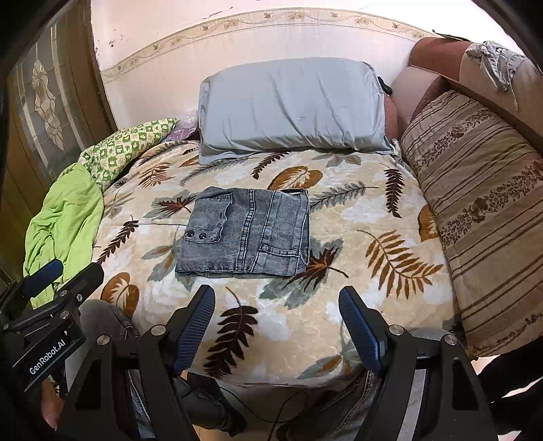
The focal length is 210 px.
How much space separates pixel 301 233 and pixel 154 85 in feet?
3.993

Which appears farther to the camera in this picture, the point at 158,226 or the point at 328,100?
the point at 328,100

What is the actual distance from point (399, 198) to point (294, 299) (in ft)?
1.156

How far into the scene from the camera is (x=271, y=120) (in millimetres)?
601

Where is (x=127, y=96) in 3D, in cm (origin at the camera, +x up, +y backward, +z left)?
(84.3, -87.7, 91.4)

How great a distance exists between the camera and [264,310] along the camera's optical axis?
0.961 feet

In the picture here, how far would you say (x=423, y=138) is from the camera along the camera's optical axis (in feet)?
1.581

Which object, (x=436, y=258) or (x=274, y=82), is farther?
(x=274, y=82)

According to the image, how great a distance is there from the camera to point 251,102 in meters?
0.606

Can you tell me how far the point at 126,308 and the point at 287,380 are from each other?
324 millimetres

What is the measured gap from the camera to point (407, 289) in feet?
0.902

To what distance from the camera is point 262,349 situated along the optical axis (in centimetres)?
25.3

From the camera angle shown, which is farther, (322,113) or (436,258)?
(322,113)

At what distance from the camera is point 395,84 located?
27.12 inches

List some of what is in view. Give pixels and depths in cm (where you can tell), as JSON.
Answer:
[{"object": "grey-blue pillow", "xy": [292, 105], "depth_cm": 58.2}, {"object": "striped cushion", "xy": [482, 204]}, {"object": "leaf-print blanket", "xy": [373, 217], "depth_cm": 39.3}, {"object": "pants", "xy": [247, 234], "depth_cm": 38.8}]

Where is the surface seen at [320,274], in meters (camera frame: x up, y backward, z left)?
(-0.071, -0.321, -0.078)

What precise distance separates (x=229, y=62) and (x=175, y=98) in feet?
1.227

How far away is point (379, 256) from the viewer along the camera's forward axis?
324mm
